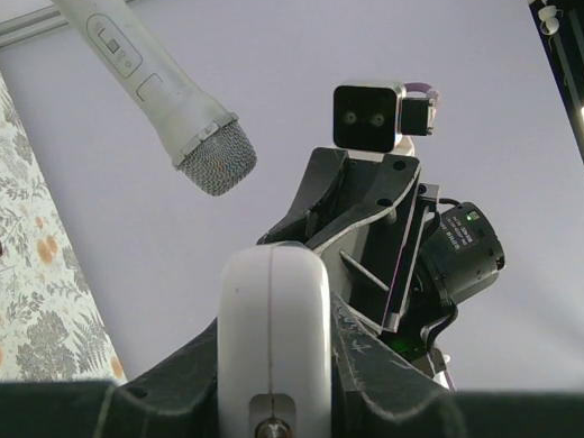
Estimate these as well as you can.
| point x=546, y=273 distance from lens (centimetres) | 91.2 |
| point x=505, y=366 distance from lens (centimetres) | 91.5 |
| point x=82, y=11 distance from lens (centimetres) | 27.6 |
| point x=42, y=25 distance from lens (centimetres) | 84.7 |
